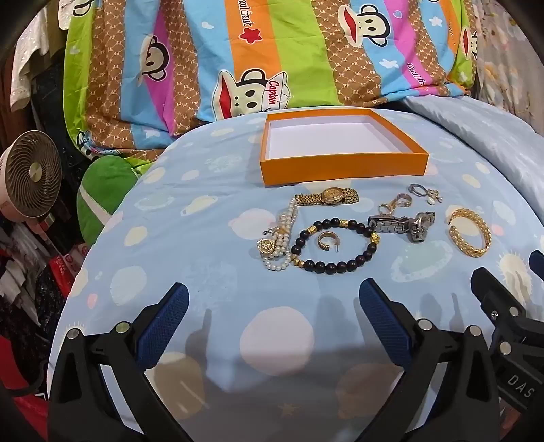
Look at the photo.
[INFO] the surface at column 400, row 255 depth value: 5.6 inches
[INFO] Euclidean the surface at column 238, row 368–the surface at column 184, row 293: 2.3 inches
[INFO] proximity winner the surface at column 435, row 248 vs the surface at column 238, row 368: the surface at column 238, row 368
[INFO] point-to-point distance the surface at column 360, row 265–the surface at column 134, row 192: 13.2 inches
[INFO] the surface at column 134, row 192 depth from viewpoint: 11.4 inches
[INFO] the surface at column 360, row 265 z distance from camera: 5.6 inches
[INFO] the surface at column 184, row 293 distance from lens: 4.2 inches
